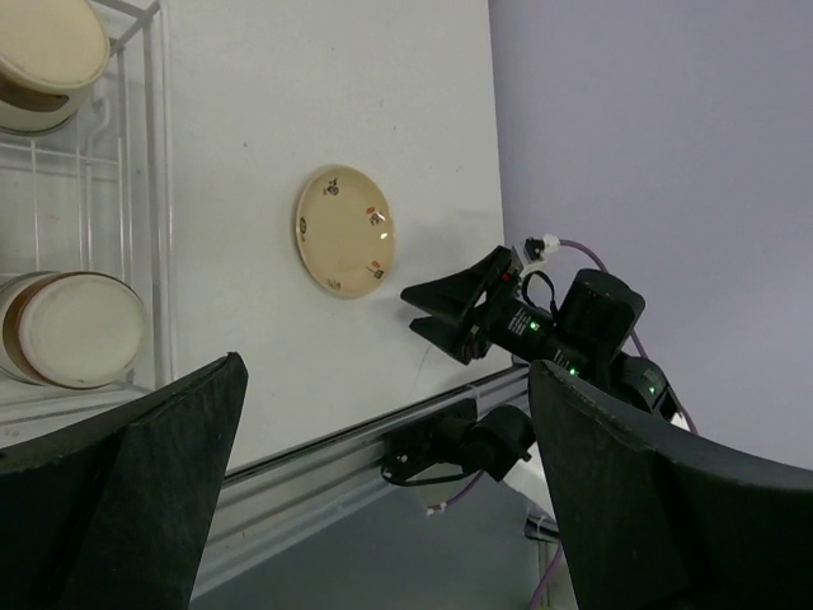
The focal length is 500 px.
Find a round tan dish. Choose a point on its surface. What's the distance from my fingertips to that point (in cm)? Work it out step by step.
Where the fingertips would meet: at (384, 367), depth ~ 14.9 cm
Round tan dish: at (346, 228), depth ~ 59.5 cm
Forward = object depth - fingertip depth = 59.5 - 14.9 = 44.6 cm
Right of the fingertips ~ -6.4 cm
Down from the fingertips ~ -11.3 cm
Total distance = sqrt(forward**2 + right**2 + down**2) = sqrt(44.6**2 + (-6.4)**2 + (-11.3)**2) = 46.5 cm
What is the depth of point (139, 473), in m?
0.093
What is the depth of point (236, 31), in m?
0.494
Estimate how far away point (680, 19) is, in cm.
70.3
